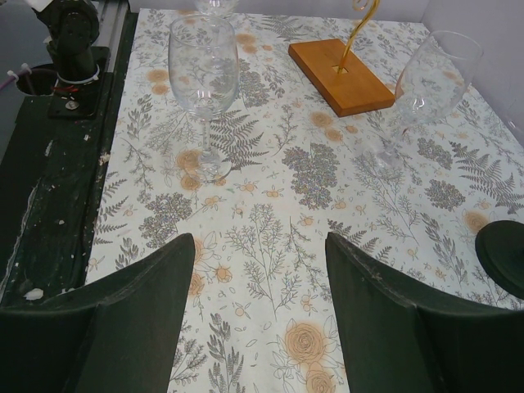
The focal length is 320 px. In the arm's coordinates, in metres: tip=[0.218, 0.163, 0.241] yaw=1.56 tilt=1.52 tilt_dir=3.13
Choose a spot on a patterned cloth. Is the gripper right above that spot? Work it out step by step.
Patterned cloth: at (259, 335)
Where the gripper would land: (233, 352)
Offset right in the picture ≈ 0.026 m
Offset up in the picture ≈ 0.017 m
Picture right, in the arm's axes = (cos(yaw), sin(yaw)) = (cos(1.56), sin(1.56)) = (0.011, 1.000)
Picture up, in the arm's axes = (-sin(yaw), cos(yaw)) = (-1.000, 0.011)
Move = offset right · picture right + offset up · picture up = 0.026 · (0.011, 1.000) + 0.017 · (-1.000, 0.011) = (-0.017, 0.026) m
Goal = tip + move = (0.218, 0.163) + (-0.017, 0.026) = (0.201, 0.189) m
Distance to move = √((-0.017)² + 0.026²) = 0.031 m
Lined up (within 0.02 m)? 0.031 ≥ 0.02, so no
